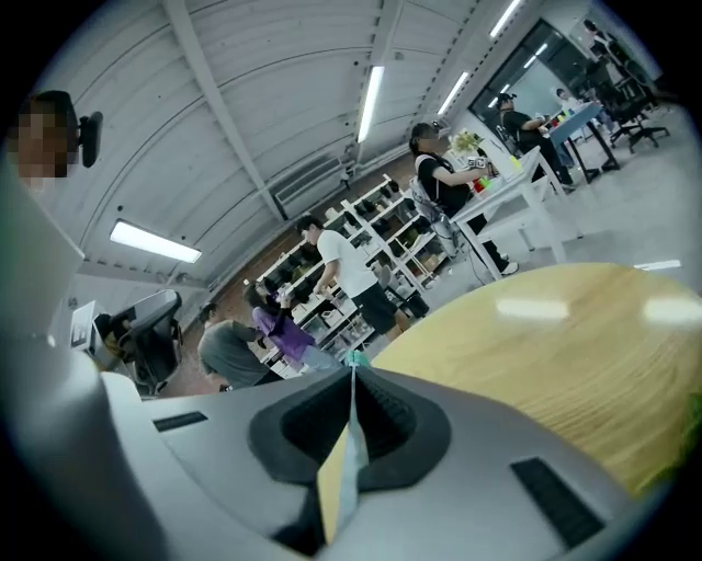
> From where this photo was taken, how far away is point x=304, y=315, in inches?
About 92 in
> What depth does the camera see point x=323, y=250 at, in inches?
About 53 in
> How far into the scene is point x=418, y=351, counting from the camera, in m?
About 0.32 m
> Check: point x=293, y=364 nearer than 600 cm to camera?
Yes
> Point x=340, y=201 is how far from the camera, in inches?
About 126 in
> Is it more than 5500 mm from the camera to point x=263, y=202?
No
